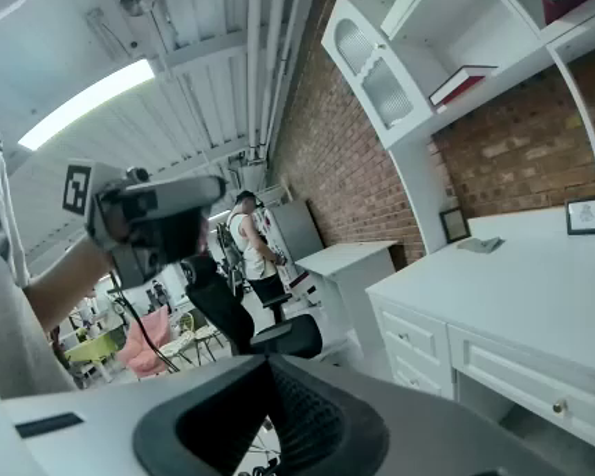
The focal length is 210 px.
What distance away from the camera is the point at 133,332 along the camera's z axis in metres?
2.006

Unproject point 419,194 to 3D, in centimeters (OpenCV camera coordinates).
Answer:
(55.9, -20.4, 90.1)

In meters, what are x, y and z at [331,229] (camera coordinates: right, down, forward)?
(0.428, -0.116, 2.653)

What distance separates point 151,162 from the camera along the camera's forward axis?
2.696 meters

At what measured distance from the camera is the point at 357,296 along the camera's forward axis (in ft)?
4.617

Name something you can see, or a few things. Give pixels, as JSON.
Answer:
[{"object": "red-edged flat book", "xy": [462, 86]}]

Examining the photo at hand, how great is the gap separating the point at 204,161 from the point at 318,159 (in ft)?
6.807

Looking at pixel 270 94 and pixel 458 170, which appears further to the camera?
pixel 270 94

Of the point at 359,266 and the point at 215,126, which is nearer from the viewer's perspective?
the point at 359,266

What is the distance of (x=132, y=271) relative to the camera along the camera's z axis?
17.7cm

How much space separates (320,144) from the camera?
6.750ft

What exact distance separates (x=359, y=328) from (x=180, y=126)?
3.005 metres

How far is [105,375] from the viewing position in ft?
7.028

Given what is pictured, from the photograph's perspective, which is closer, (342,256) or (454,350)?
(454,350)

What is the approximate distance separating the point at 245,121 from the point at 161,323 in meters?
3.062

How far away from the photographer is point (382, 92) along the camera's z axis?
756 mm

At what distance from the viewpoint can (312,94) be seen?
1.768 metres

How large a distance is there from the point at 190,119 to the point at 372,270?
270.2cm
